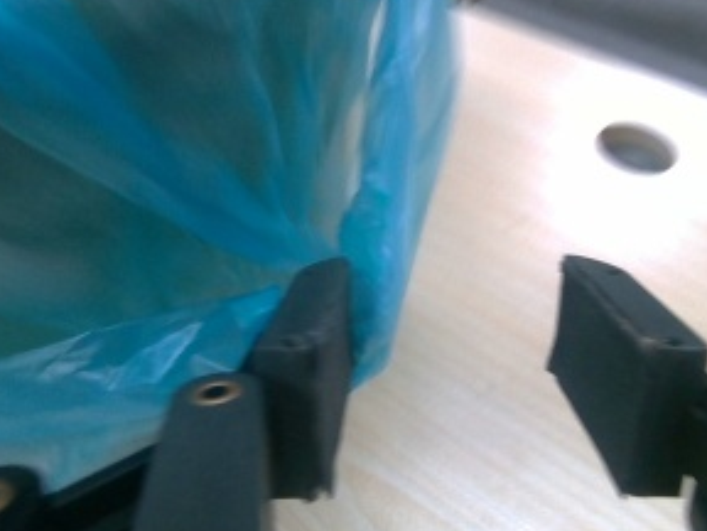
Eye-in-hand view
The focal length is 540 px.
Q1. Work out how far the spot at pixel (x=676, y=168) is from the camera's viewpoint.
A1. 31.1 cm

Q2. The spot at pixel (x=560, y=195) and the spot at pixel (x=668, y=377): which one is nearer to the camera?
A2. the spot at pixel (x=668, y=377)

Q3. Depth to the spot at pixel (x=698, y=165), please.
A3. 31.1 cm

